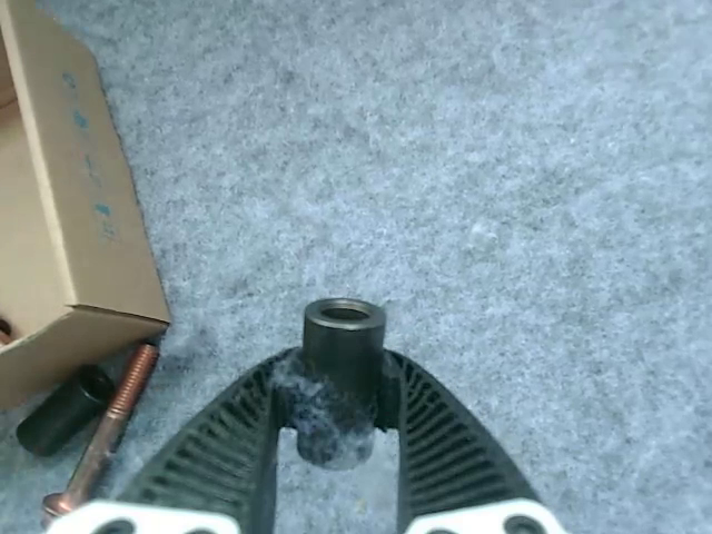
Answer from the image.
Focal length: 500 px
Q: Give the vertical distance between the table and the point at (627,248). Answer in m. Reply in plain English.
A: The point at (627,248) is 0.000 metres above the table.
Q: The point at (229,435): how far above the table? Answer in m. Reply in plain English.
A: The point at (229,435) is 0.091 metres above the table.
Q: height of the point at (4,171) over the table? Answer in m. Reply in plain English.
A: The point at (4,171) is 0.000 metres above the table.
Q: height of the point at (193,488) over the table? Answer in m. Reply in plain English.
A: The point at (193,488) is 0.102 metres above the table.
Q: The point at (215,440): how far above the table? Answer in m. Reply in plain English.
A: Measured up from the table, the point at (215,440) is at 0.093 metres.
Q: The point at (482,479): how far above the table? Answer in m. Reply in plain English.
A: The point at (482,479) is 0.088 metres above the table.
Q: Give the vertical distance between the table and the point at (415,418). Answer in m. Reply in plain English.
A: The point at (415,418) is 0.077 metres above the table.
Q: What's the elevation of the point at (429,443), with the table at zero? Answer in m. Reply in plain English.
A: The point at (429,443) is 0.082 metres above the table.
